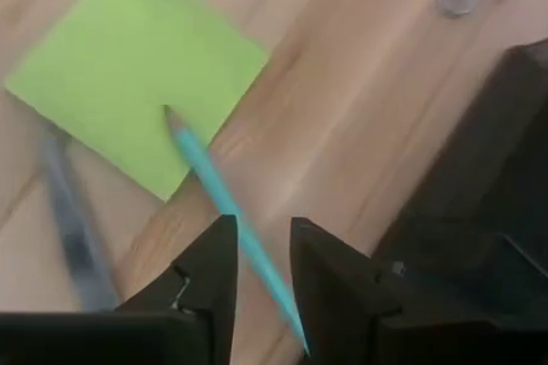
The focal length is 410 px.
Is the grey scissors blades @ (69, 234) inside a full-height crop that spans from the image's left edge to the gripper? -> Yes
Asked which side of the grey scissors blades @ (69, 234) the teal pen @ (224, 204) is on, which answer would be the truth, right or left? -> Right
